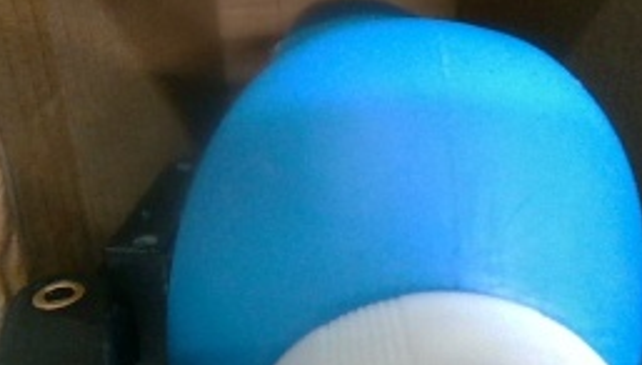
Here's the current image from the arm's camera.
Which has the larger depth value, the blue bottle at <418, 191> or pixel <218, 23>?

Pixel <218, 23>.

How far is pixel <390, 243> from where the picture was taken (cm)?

Around 6.3 cm.

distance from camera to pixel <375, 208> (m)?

Around 0.063 m.

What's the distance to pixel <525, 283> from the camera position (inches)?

Around 2.5 in.

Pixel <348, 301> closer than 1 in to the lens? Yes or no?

No.

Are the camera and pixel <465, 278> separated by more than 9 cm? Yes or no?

No.

